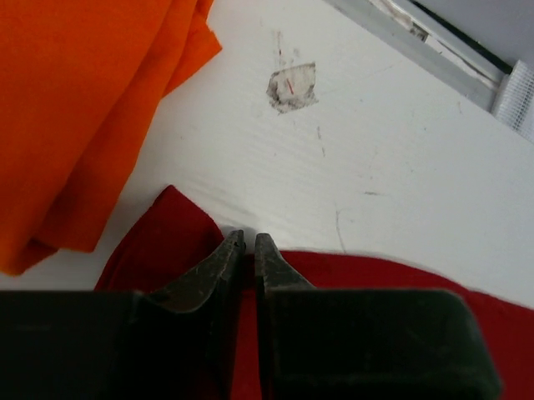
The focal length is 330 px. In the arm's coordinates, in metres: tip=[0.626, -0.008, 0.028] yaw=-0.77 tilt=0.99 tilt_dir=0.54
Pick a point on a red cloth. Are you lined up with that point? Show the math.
Red cloth: pixel (175, 235)
Where the gripper would land, going straight down: (245, 239)
Gap right in the picture: about -0.032 m
Gap up in the picture: about 0.003 m
Picture right, in the arm's axes = (cos(yaw), sin(yaw)) = (cos(-0.77), sin(-0.77)) = (0.718, -0.696)
Picture up, in the arm's axes = (-sin(yaw), cos(yaw)) = (0.696, 0.718)
Move = gap right * picture right + gap up * picture up = -0.032 * (0.718, -0.696) + 0.003 * (0.696, 0.718) = (-0.021, 0.024) m
Target = tip + move = (0.626, -0.008) + (-0.021, 0.024) = (0.605, 0.016) m
Length of the move = sqrt((-0.021)^2 + 0.024^2) = 0.032 m
Lined up (within 0.02 m)? 0.032 >= 0.02, so no
